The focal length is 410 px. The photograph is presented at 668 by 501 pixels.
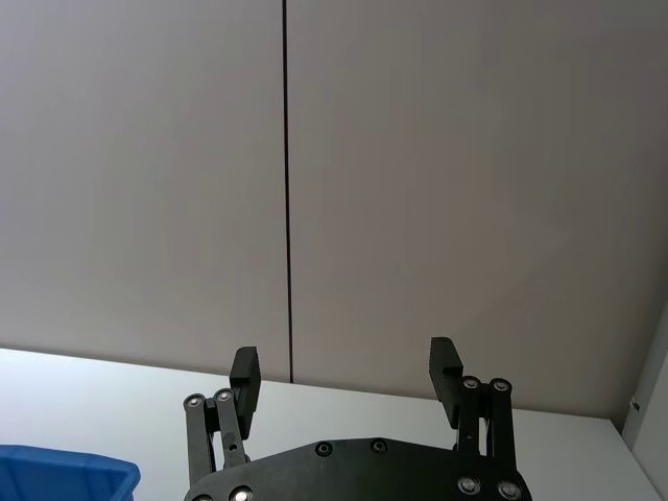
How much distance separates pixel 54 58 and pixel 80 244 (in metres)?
0.237

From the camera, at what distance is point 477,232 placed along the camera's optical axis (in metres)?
0.473

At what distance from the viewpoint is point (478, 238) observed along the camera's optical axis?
1.559 feet

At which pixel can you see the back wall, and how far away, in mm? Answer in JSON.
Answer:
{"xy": [418, 157], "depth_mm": 454}

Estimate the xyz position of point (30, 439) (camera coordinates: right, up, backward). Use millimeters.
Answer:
(-354, -222, -479)

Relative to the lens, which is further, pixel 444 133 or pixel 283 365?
pixel 283 365

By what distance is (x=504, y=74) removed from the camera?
0.411 meters

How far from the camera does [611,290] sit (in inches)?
18.48

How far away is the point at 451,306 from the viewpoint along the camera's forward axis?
0.512 m

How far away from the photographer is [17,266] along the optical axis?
0.601 metres

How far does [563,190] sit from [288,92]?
317 millimetres

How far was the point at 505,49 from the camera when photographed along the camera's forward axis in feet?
1.322

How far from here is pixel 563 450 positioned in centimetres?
48.0

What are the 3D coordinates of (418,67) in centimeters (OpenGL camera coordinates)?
(8.9, 19.0, -42.2)

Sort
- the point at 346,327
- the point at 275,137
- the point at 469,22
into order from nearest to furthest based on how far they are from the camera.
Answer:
the point at 469,22 < the point at 275,137 < the point at 346,327

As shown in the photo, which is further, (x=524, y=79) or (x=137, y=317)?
(x=137, y=317)

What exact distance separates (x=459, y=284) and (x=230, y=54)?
0.374 metres

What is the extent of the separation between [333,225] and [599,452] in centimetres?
41.2
